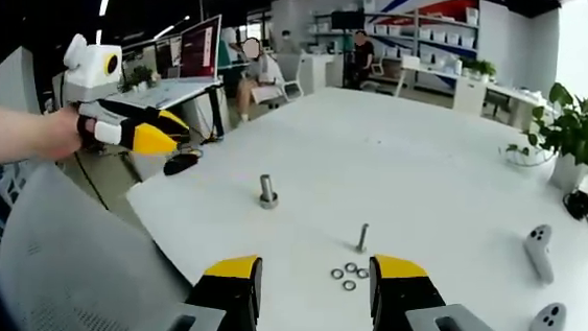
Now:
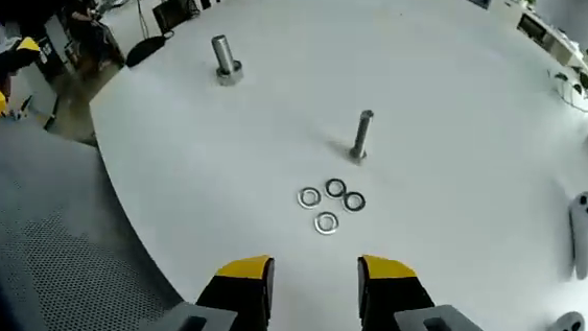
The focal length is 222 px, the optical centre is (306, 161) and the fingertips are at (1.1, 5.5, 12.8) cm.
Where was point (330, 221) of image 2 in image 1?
[351, 284]
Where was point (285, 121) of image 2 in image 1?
[313, 233]
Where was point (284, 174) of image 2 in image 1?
[315, 264]
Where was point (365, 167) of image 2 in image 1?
[366, 255]
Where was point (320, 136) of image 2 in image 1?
[335, 239]
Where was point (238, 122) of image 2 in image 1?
[282, 234]
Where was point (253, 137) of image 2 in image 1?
[294, 243]
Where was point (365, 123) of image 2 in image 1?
[364, 231]
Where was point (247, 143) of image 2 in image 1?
[290, 247]
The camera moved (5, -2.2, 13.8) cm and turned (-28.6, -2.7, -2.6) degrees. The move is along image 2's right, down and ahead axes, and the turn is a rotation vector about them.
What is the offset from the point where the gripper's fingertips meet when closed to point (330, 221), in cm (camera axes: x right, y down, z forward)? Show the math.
Match in image 1: (351, 284)
Lens distortion: too large to triangulate
Estimated depth ≈ 17.1 cm
Right of the camera ≈ 1.9 cm
Down from the camera ≈ 4.8 cm
Offset = (right, down, depth) − fingertips = (1.9, 4.8, 17.1) − (1.1, 5.5, 12.8) = (0.8, -0.7, 4.3) cm
If I closed now, would that point be between the fingertips? no
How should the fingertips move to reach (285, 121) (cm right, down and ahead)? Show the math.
Match in image 1: (313, 233)
Lens distortion: small
With the camera's turn undone = (313, 233) rotated by (28.6, 2.7, 2.6) degrees = (323, 120)
Parallax in x = 323 − 285 = 38 px
Pixels from centre = 323 − 306 = 17 px
Depth = (focal length × move right − pixels from centre × move ahead) ÷ parallax = (222 × 5 − 17 × 13.8) ÷ 38 = (1110 − 234.6) ÷ 38 = 875.4 ÷ 38 = 23.0 cm
Right of the camera = (x − centre x) × depth ÷ focal length = (285 − 306) × 23.0 ÷ 222 = -2.2 cm
Down from the camera = (y − centre y) × depth ÷ focal length = (121 − 161) × 23.0 ÷ 222 = -4.1 cm
Offset = (right, down, depth) − fingertips = (-2.2, -4.1, 23.0) − (1.1, 5.5, 12.8) = (-3.3, -9.6, 10.2) cm
If I closed now, would that point be between the fingertips? no
